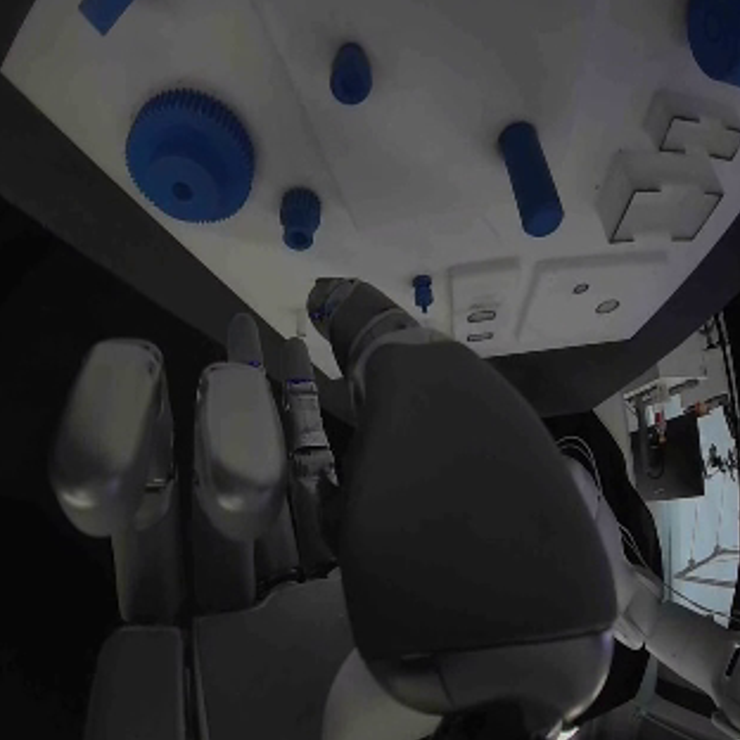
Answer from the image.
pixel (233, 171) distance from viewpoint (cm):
12.7
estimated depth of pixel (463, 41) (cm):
8.3
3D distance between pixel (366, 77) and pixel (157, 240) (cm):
16.6
